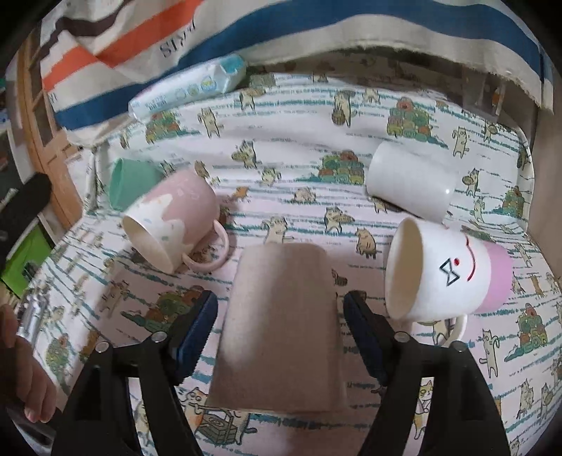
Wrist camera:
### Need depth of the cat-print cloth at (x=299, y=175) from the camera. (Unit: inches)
About 13.4 in from the camera.

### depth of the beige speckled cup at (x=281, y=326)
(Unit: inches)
Depth: 4.0 in.

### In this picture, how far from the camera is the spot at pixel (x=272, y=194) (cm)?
About 31.2 cm.

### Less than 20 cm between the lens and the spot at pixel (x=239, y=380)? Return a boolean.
True

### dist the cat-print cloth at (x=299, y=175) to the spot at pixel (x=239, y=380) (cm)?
Around 31.0 cm, point to point.

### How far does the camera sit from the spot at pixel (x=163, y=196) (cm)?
Depth: 18.6 cm.

